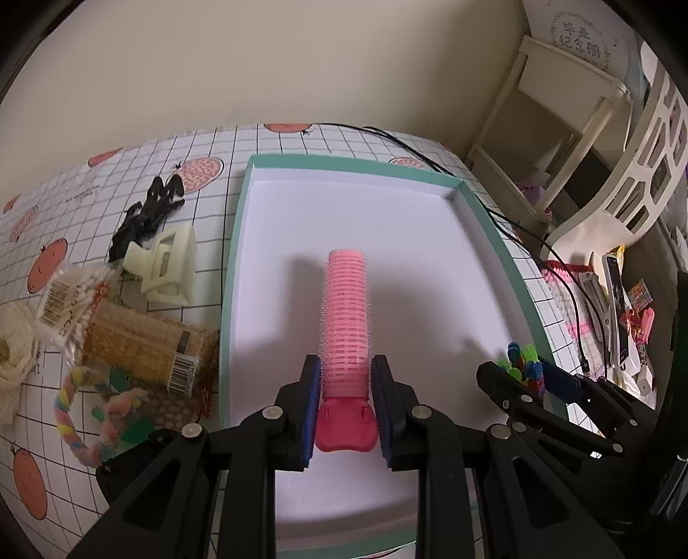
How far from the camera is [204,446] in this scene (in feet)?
0.196

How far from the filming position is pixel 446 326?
0.186 metres

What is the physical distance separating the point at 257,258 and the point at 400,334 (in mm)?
114

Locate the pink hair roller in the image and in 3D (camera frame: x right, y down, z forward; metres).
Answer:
[346, 318], at (0.002, 0.012, 0.138)

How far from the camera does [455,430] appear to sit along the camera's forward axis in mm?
66

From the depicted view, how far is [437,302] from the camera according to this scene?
19.6 cm

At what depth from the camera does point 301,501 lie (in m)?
0.111

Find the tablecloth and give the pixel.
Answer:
[69,207]

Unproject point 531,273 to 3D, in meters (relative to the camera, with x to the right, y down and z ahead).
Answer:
(0.220, -0.026, 0.252)

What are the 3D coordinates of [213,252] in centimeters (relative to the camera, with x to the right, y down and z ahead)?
(-9.9, -3.3, 18.2)

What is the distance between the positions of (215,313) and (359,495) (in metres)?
0.142

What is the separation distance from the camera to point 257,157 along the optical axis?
208 mm

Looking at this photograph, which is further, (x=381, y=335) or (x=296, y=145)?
(x=296, y=145)

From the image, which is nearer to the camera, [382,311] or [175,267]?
[175,267]

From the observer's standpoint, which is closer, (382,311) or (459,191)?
(382,311)

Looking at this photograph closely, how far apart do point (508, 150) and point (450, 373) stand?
0.529m

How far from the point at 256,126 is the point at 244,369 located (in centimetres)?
31.7

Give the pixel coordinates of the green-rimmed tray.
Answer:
[241, 224]

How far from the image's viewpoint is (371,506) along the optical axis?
0.376 ft

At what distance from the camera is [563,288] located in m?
0.261
